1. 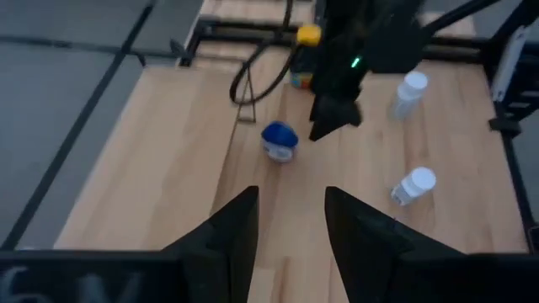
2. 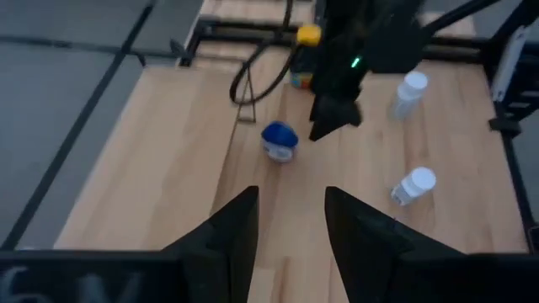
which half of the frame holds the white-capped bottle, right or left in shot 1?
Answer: right
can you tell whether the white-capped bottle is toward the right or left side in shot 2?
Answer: right
